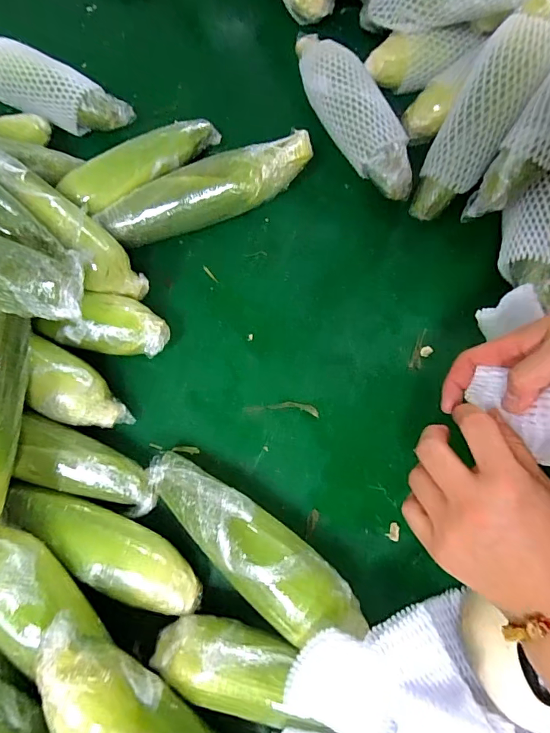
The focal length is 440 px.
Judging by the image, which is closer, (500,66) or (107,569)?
(107,569)

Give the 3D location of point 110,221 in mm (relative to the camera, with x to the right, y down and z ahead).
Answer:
(-187, -165, 485)

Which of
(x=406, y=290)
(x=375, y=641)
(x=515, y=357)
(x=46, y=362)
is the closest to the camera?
(x=515, y=357)

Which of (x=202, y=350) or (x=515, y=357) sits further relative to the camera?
(x=202, y=350)

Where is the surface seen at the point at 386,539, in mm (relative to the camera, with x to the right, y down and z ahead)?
(107, 165, 438)

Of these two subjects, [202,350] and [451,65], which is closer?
[202,350]

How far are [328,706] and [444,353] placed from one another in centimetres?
33.7

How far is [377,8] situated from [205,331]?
46.8 cm

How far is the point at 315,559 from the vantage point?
0.39 m

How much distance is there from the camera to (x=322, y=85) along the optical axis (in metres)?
0.52

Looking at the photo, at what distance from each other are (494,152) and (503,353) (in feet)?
0.96

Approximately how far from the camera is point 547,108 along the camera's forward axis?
1.430 feet

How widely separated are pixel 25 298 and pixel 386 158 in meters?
0.41

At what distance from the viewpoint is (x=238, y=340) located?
0.49m

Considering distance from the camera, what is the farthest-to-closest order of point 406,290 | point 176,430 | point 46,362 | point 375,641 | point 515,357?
point 406,290 → point 176,430 → point 46,362 → point 375,641 → point 515,357

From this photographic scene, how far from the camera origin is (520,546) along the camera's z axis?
0.834 ft

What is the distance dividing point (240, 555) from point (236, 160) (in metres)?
0.40

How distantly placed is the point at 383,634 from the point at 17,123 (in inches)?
26.03

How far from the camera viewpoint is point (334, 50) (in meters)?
0.53

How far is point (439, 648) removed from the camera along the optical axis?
13.55 inches

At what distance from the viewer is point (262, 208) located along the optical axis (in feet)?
1.76

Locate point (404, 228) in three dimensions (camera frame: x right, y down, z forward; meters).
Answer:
(0.157, -0.168, 0.533)

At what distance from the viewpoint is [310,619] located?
0.36 meters
